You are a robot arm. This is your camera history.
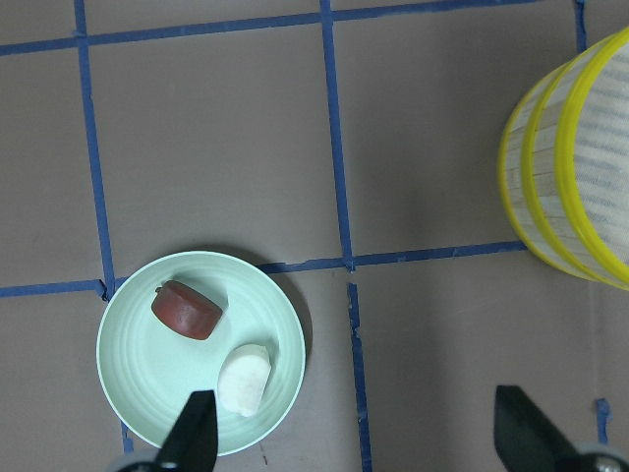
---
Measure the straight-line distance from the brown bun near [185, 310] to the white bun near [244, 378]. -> 83 mm or so.
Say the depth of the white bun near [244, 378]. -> About 420 mm from the camera.
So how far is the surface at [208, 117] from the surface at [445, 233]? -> Somewhere around 261 mm.
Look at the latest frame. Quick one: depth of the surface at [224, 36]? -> Depth: 446 mm.
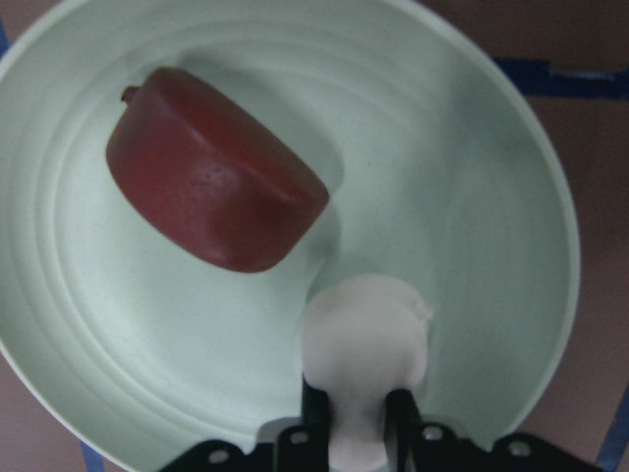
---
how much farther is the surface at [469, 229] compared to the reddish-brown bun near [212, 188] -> Around 33 mm deeper.
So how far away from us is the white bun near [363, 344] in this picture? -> 139 mm or so.
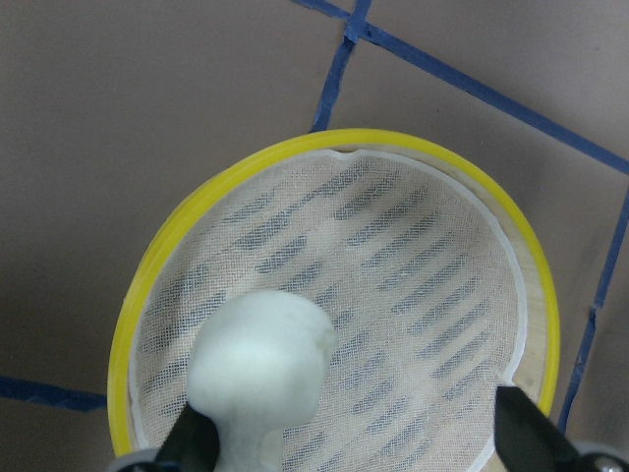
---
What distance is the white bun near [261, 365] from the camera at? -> Close to 152 mm.
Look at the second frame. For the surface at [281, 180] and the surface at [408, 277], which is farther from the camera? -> the surface at [408, 277]
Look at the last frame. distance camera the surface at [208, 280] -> It's 221 mm away.
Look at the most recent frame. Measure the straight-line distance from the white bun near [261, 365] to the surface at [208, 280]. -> Estimated: 80 mm.
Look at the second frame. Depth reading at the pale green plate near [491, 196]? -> Roughly 139 mm from the viewpoint.
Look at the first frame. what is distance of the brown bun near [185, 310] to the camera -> It's 415 mm away.
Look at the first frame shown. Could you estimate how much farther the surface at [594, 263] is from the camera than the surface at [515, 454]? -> The gap is 220 mm.
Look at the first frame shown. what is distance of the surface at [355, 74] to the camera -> 446 mm or so.
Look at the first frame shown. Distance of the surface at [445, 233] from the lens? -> That's 452 mm.
